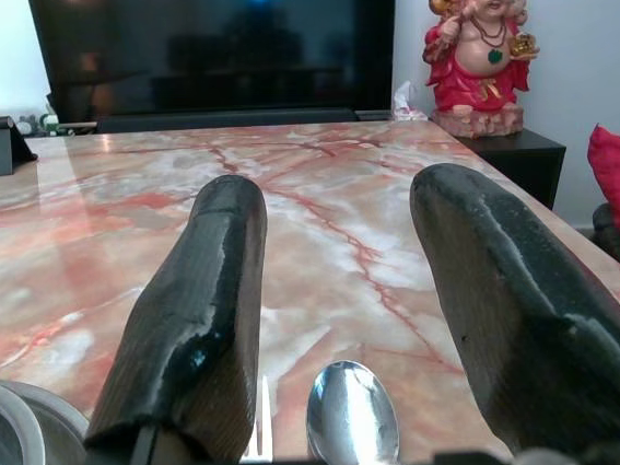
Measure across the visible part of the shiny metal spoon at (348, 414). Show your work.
Physical size ≈ 4.1 cm
Opposite edges: (307, 425), (391, 404)
Size in pixels = √((391 − 307)² + (425 − 404)²) = 87 px
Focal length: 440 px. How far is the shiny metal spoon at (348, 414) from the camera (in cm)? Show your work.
Distance = focal length × physical size ÷ size in pixels = 440 × 4.1 ÷ 87 = 20.7 cm
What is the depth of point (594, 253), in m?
0.35
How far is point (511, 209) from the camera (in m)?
0.07
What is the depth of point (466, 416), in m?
0.22
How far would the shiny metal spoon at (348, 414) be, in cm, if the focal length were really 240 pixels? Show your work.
Distance = focal length × physical size ÷ size in pixels = 240 × 4.1 ÷ 87 = 11.3 cm
